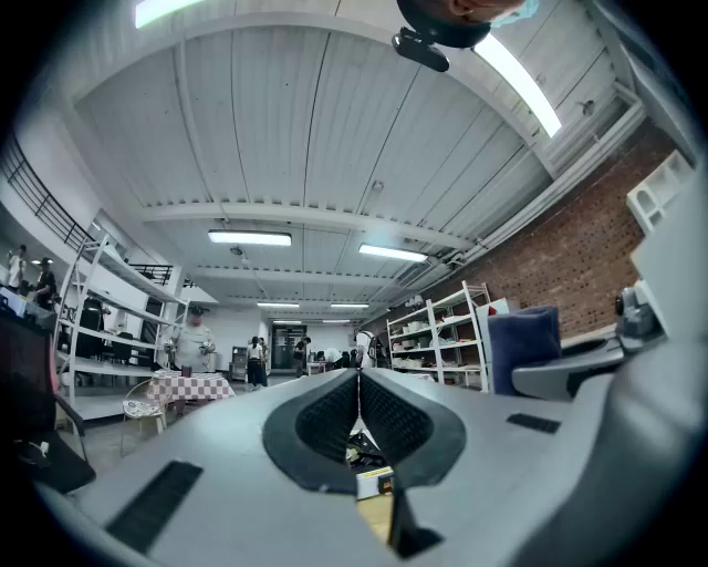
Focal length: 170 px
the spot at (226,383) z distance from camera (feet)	4.7
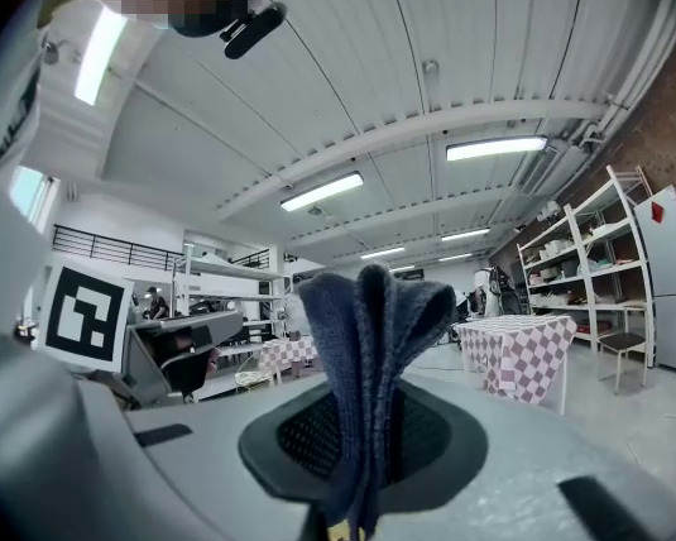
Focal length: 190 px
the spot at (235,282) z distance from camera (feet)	20.8
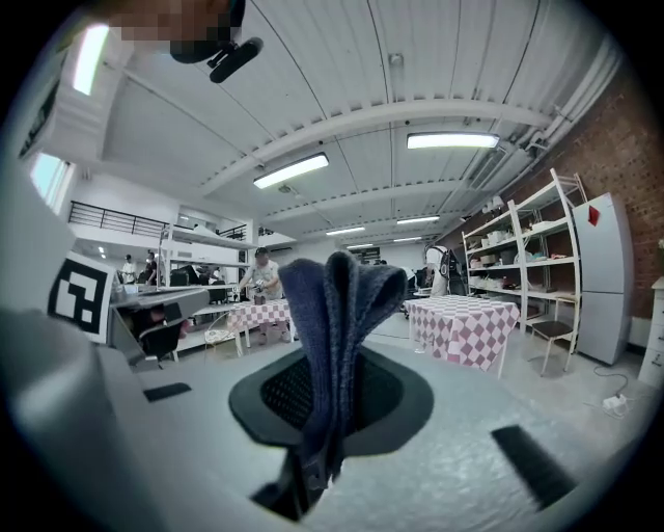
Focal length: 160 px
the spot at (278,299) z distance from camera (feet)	8.1
